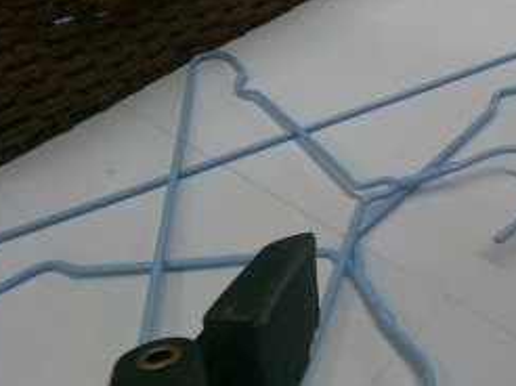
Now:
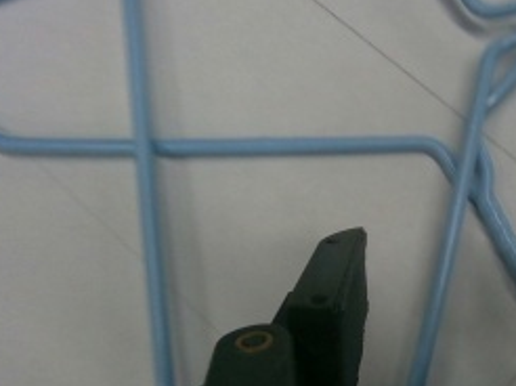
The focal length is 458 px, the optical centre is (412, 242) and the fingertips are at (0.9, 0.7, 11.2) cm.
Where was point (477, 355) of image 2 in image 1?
[351, 367]
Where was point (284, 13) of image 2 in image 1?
[252, 199]
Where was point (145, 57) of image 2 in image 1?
[171, 223]
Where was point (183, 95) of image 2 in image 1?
[188, 239]
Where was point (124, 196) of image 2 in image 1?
[139, 293]
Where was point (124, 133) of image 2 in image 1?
[148, 260]
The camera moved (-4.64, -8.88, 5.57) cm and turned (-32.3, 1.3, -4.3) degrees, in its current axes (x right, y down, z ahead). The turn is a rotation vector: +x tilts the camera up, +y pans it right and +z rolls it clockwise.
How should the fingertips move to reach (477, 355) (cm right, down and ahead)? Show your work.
Same point in image 1: (351, 367)
Lens distortion: small
Corrected for the turn = (351, 367) rotated by (32.3, -1.3, 4.3) degrees = (340, 96)
Shift in y = 96 - 355 = -259 px
Pixels from centre = 96 - 242 = -146 px
Depth = (focal length · move down - pixels from centre · move ahead) / shift = (458 · (-8.88) - (-146) · 5.57) / (-259) = (-4067.04 - (-813.22)) / (-259) = -3253.82 / (-259) = 12.6 cm
Right of the camera = (x - centre x) · depth / focal length = (477 - 412) · 12.6 / 458 = 1.8 cm
Down from the camera = (y - centre y) · depth / focal length = (355 - 242) · 12.6 / 458 = 3.1 cm
From the fingertips = (right, down, depth) - fingertips = (1.8, 3.1, 12.6) - (0.9, 0.7, 11.2) = (0.9, 2.4, 1.4) cm
Is that point where the fingertips would close? no
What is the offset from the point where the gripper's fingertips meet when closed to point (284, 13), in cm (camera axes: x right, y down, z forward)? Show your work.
Same point in image 1: (252, 199)
Lens distortion: small
Corrected for the turn = (252, 199) rotated by (32.3, -1.3, 4.3) degrees = (211, -132)
Shift in y = -132 - 13 = -145 px
Pixels from centre = -132 - 242 = -374 px
Depth = (focal length · move down - pixels from centre · move ahead) / shift = (458 · (-8.88) - (-374) · 5.57) / (-145) = (-4067.04 - (-2083.18)) / (-145) = -1983.86 / (-145) = 13.7 cm
Right of the camera = (x - centre x) · depth / focal length = (284 - 412) · 13.7 / 458 = -3.8 cm
Down from the camera = (y - centre y) · depth / focal length = (13 - 242) · 13.7 / 458 = -6.8 cm
From the fingertips = (right, down, depth) - fingertips = (-3.8, -6.8, 13.7) - (0.9, 0.7, 11.2) = (-4.7, -7.5, 2.5) cm
Is that point where the fingertips would close? no
